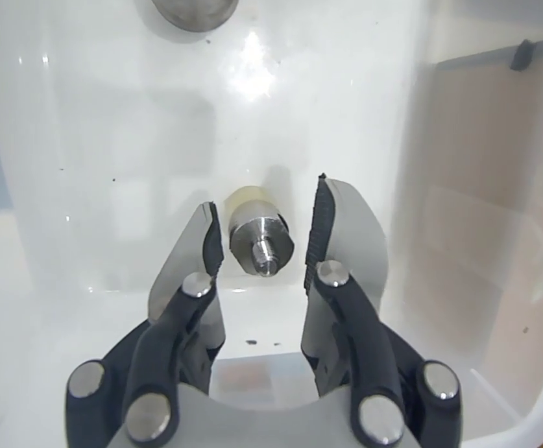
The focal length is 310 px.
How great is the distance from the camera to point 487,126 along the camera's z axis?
116 mm

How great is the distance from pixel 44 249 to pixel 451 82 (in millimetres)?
206

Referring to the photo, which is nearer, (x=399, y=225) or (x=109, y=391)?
(x=109, y=391)

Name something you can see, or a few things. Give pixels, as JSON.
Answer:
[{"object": "small threaded metal fitting", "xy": [259, 238]}]

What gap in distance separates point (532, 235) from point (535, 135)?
0.112ft

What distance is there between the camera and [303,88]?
0.143m

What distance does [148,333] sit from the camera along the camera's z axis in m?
0.076

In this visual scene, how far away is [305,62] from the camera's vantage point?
0.138 m

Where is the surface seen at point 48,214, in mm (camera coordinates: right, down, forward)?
(-104, -4, 144)

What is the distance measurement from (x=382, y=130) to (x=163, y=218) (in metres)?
0.120

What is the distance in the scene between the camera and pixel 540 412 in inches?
4.00

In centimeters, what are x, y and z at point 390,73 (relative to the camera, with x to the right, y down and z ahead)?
(5.8, -7.4, 14.6)

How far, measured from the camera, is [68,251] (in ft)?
0.501

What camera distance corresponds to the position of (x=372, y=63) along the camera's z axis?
0.143 m

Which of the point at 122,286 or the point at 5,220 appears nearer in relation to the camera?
the point at 5,220

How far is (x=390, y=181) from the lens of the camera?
16.7cm

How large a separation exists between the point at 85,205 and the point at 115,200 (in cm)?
1.4
